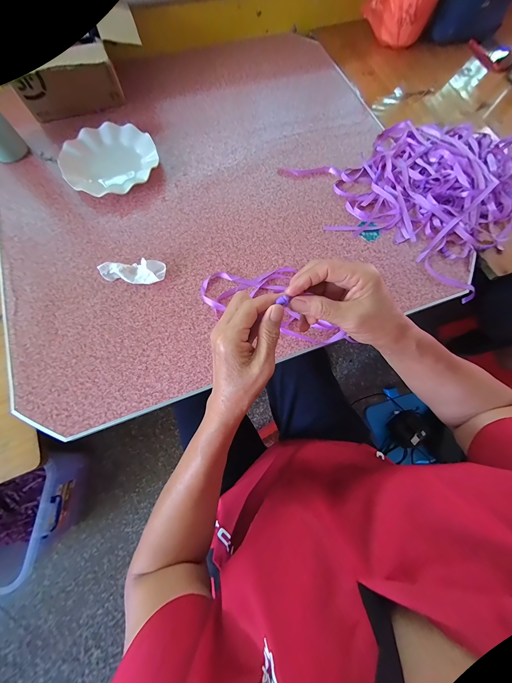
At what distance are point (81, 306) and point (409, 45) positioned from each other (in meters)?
1.04

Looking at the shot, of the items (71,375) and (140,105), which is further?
(140,105)

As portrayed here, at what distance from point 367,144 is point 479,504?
66.6 centimetres

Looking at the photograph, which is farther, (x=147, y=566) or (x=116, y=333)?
(x=116, y=333)

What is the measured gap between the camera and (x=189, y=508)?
269 millimetres

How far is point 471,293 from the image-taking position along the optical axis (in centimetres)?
44.5

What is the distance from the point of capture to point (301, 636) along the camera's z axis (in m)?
0.16

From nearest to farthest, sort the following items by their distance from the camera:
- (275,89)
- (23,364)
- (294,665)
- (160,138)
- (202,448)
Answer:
(294,665) → (202,448) → (23,364) → (160,138) → (275,89)

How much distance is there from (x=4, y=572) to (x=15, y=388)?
868 mm

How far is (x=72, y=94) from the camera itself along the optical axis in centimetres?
46.4

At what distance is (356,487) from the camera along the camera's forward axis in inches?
10.56

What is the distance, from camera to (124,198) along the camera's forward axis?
452 mm

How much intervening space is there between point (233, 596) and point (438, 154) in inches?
29.71

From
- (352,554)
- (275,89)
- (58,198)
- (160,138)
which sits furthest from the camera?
(275,89)

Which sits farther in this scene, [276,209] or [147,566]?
[276,209]

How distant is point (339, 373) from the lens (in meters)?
1.11

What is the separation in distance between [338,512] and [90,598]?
45.44 inches

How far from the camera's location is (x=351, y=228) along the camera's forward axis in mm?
462

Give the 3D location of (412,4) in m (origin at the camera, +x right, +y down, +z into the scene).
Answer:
(0.375, -0.813, 0.538)

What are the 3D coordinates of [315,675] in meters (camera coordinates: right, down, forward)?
(0.034, 0.188, 0.148)

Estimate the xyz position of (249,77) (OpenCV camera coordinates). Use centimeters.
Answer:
(-1.9, -66.3, 56.3)

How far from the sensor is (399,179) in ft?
1.57

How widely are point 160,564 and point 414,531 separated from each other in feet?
0.82
